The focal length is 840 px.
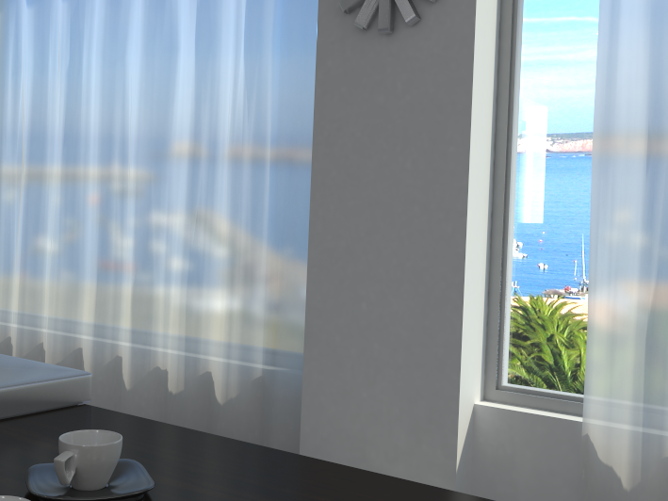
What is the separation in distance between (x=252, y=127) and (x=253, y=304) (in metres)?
0.86

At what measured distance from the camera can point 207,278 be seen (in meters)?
4.19

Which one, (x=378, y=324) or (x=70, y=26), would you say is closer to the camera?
(x=378, y=324)

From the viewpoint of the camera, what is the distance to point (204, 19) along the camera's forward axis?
4.15 meters

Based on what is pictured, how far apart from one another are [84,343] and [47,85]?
1.55m

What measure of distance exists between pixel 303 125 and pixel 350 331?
3.18 feet

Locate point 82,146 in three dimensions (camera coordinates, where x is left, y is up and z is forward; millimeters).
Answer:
(1437, 595, 4683)

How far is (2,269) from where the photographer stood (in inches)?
198

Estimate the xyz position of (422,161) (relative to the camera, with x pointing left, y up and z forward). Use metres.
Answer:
(-0.36, 0.36, 3.44)

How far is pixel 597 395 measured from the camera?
3170mm

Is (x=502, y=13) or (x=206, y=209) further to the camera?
(x=206, y=209)

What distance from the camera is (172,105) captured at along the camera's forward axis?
4.33 meters

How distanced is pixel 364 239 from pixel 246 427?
3.79 ft

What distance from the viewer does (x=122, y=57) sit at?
178 inches

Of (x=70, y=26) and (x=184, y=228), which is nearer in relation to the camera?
(x=184, y=228)

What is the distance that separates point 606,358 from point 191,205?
2098 millimetres

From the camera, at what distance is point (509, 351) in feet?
11.6

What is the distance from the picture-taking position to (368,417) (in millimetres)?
3574

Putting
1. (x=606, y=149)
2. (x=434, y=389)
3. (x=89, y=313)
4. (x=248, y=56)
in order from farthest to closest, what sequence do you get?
(x=89, y=313), (x=248, y=56), (x=434, y=389), (x=606, y=149)

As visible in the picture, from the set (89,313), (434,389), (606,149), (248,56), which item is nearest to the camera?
(606,149)

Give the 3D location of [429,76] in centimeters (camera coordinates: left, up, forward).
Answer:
(-39, 71, 342)

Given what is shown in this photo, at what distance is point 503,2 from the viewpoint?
3.52m

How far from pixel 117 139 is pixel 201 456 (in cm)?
357
